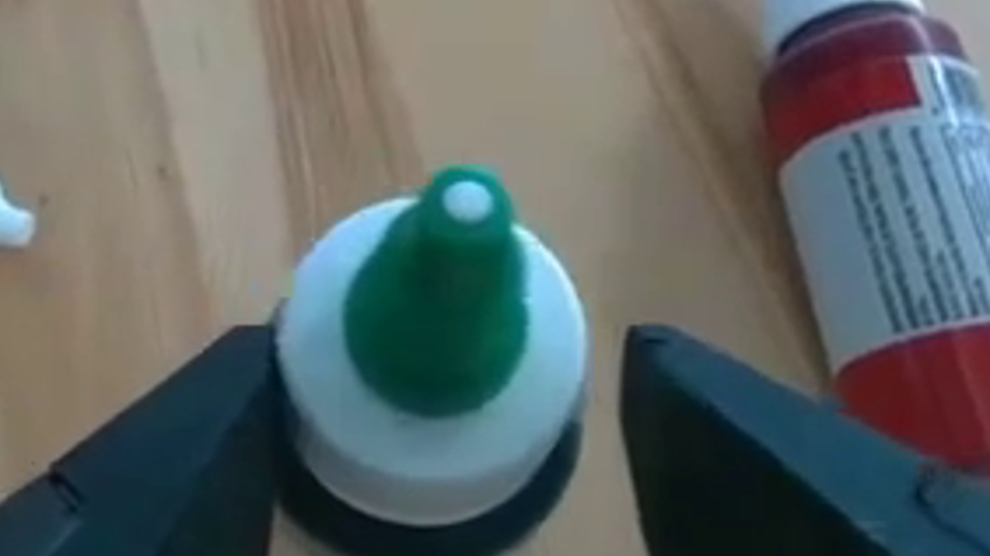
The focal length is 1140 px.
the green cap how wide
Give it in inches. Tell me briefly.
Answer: Looks like 0.6 inches.
